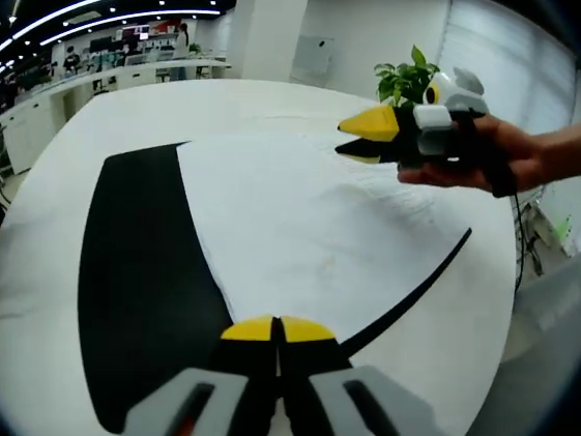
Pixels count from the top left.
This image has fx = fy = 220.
The estimated depth of the spot at x=355, y=240 from the camera is 193 millimeters.
From the lens, the spot at x=163, y=222 is about 167 millimeters away.
The 3D distance between the spot at x=355, y=240 and the spot at x=411, y=169 comes to 93 millimeters.
The spot at x=411, y=169 appears at a camera distance of 192 millimeters.
The z-distance from the camera to the spot at x=294, y=44 is 2281 millimeters.
The z-distance from the camera to the spot at x=290, y=193 is 230 millimeters.
From the viewpoint of this photo, the spot at x=203, y=282 is 138 millimeters away.
